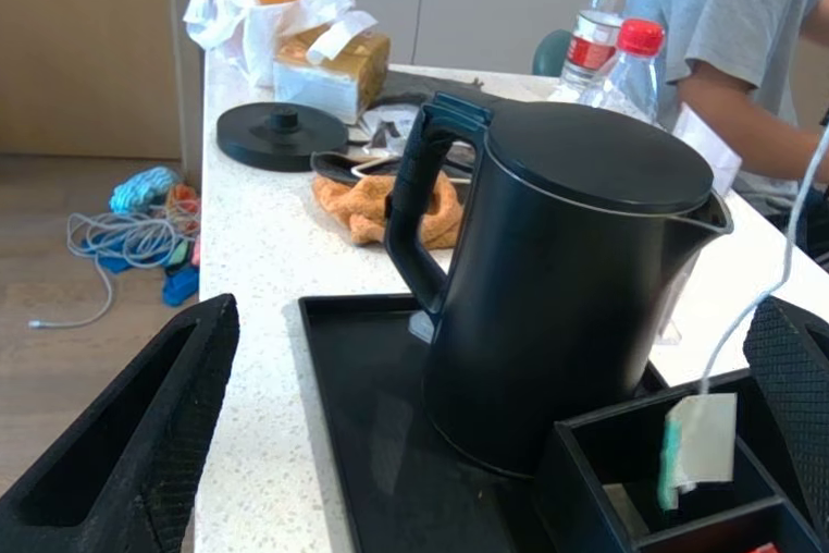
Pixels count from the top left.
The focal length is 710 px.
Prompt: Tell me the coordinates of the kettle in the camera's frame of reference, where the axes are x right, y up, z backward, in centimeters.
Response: [7.1, 6.2, -32.8]

